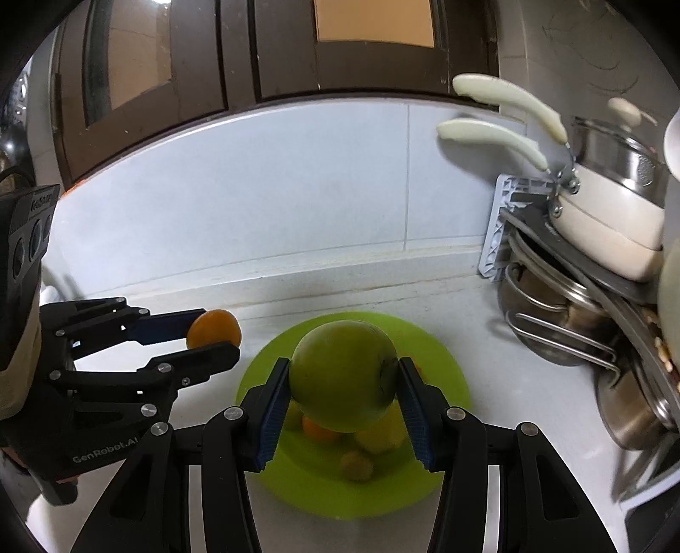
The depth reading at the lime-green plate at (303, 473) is 0.177m.
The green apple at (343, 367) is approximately 0.044m in width.
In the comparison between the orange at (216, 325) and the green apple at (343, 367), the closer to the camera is the green apple.
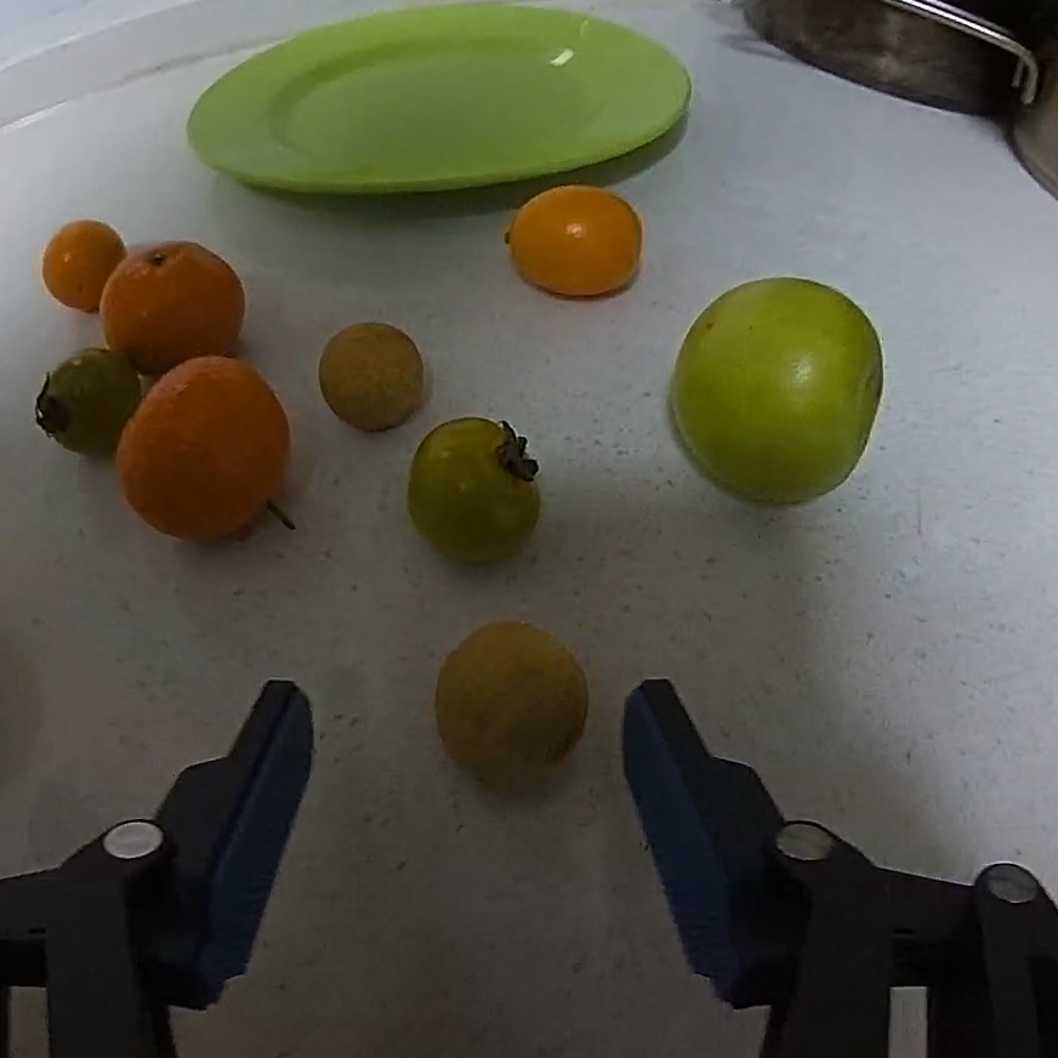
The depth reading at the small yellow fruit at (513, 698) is 0.119m.
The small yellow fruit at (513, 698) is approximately 0.027m in width.
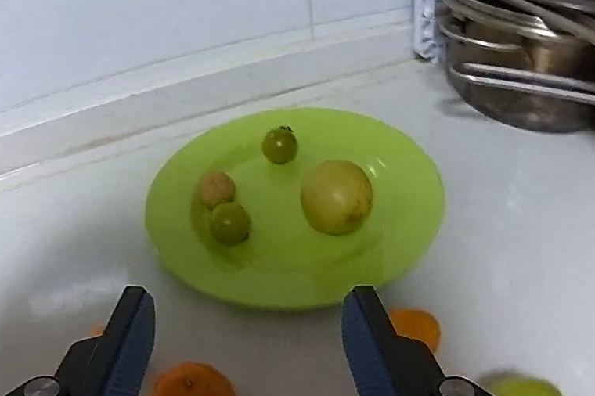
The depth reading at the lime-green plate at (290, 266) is 0.312m.
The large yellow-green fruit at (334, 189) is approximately 0.048m in width.
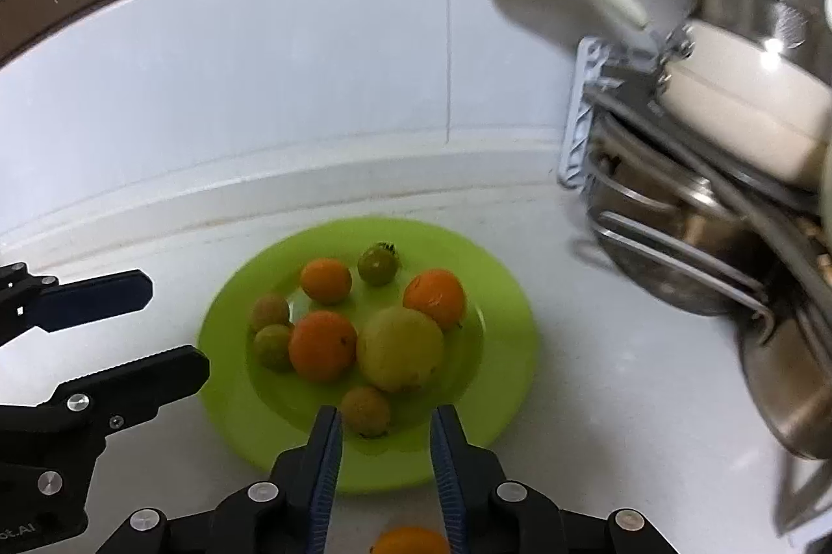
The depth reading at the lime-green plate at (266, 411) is 0.222m.
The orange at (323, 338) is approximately 0.038m in width.
